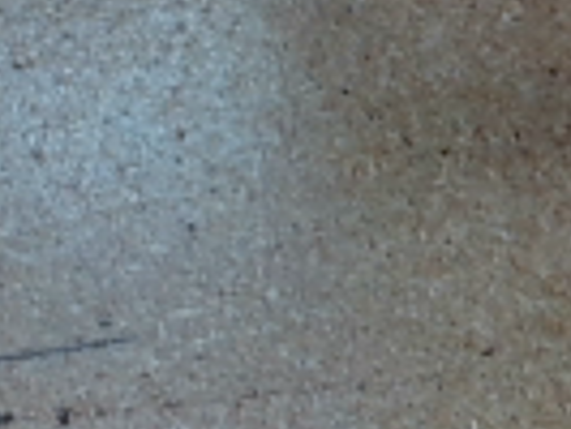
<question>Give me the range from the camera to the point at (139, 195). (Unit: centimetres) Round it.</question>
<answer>Roughly 24 centimetres</answer>
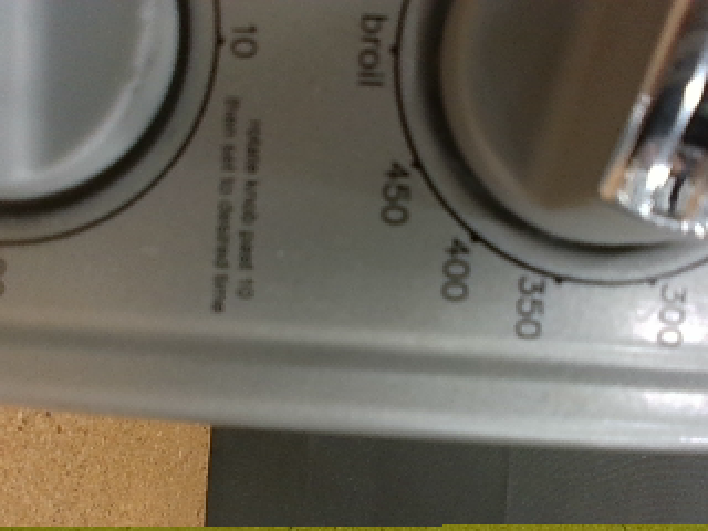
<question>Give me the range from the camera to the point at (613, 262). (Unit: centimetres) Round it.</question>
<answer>Roughly 7 centimetres</answer>
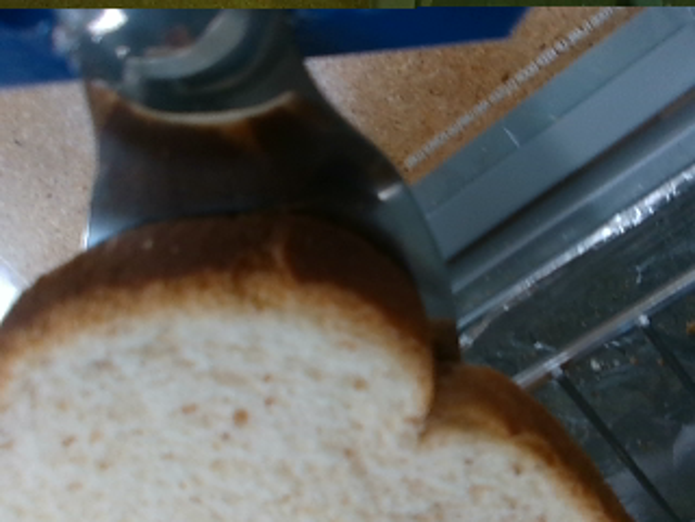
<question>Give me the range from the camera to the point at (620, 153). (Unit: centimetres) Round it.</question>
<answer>Roughly 17 centimetres</answer>
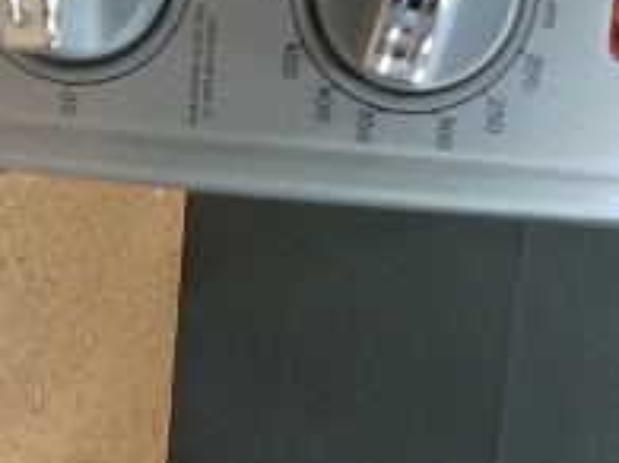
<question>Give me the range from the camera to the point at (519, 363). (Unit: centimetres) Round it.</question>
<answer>Roughly 52 centimetres</answer>
